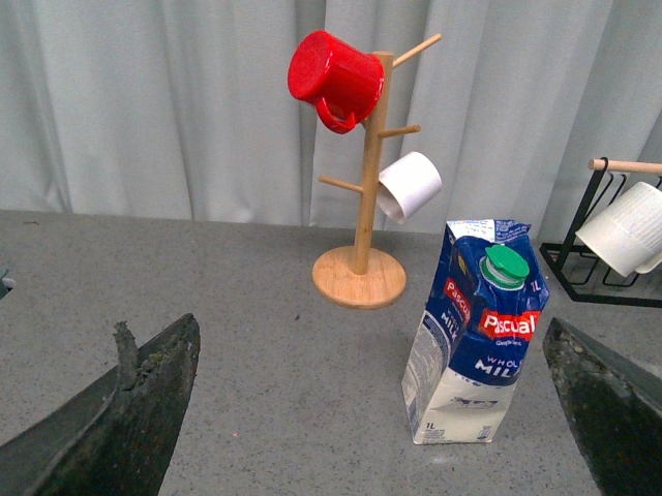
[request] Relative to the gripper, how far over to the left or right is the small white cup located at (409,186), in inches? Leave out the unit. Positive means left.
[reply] -3.4
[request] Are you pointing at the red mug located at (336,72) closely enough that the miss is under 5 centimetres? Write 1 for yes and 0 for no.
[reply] 1
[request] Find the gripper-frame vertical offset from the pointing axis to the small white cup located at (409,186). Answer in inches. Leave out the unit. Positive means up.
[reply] -4.3
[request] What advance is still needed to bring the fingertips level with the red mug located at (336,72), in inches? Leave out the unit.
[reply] 12.9
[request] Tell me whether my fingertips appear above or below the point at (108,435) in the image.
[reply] above
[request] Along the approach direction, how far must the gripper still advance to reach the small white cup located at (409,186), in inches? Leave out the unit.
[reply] 15.5
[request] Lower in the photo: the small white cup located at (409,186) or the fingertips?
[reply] the fingertips
